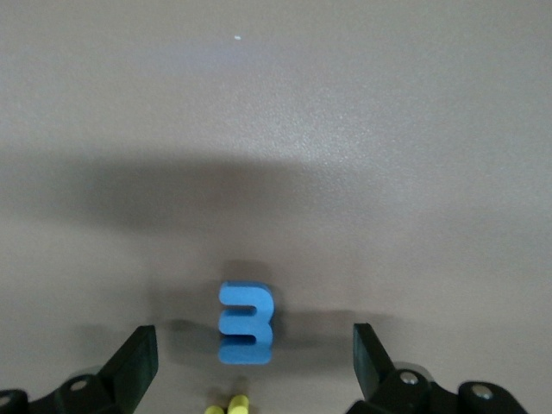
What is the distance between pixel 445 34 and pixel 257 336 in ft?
0.500

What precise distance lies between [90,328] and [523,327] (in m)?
0.204

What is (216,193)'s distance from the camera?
0.144 meters

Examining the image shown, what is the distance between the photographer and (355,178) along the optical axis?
0.479 ft

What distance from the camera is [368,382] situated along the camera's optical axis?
12.3 cm

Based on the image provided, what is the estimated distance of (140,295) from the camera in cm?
14.8

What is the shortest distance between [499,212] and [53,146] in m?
0.198

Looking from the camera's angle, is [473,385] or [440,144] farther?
[440,144]

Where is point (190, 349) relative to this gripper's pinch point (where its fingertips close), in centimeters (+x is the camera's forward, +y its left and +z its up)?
(-1.0, 3.0, -0.6)

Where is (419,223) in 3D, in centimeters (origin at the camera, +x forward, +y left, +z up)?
(15.1, -6.4, -0.7)

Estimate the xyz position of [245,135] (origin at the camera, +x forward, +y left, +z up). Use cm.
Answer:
(14.1, 1.4, 3.1)

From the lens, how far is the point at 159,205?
14.3cm

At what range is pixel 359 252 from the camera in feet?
0.495

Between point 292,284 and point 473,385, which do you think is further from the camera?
point 292,284

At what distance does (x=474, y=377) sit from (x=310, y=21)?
0.600 ft

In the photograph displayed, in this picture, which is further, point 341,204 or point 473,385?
point 341,204

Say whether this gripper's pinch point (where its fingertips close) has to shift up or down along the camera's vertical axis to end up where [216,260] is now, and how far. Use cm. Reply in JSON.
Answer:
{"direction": "up", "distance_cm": 3.7}

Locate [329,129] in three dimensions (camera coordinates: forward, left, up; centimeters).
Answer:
(14.2, -2.2, 3.4)

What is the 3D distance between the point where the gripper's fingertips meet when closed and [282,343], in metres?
0.016

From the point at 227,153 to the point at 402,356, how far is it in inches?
4.97

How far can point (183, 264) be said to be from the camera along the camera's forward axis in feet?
0.484

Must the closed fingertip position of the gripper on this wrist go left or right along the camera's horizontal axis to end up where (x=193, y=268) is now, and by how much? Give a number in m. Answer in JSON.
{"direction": "left", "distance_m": 0.027}

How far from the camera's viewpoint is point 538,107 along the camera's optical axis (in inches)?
5.74

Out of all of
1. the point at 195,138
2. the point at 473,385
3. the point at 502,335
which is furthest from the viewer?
the point at 502,335

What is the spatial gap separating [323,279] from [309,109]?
7.5 centimetres

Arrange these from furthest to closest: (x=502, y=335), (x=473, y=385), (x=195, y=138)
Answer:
1. (x=502, y=335)
2. (x=195, y=138)
3. (x=473, y=385)

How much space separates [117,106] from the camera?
0.136m
